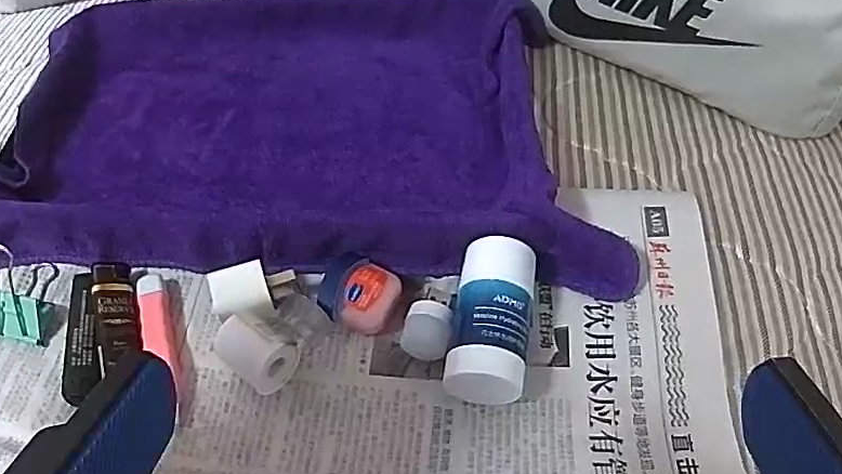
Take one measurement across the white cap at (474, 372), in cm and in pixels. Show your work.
Actual size ≈ 3.5 cm
Edges: (444, 369), (524, 379)
Size in pixels = √((524 - 444)² + (379 - 369)²) = 81 px
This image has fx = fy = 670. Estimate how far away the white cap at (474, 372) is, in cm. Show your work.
Depth = focal length · actual size / size in pixels = 670 · 3.5 / 81 = 29.0 cm
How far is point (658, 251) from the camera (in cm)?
35.0
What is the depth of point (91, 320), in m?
0.30
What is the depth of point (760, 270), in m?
0.35
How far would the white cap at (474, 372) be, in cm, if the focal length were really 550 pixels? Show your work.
Depth = focal length · actual size / size in pixels = 550 · 3.5 / 81 = 23.8 cm
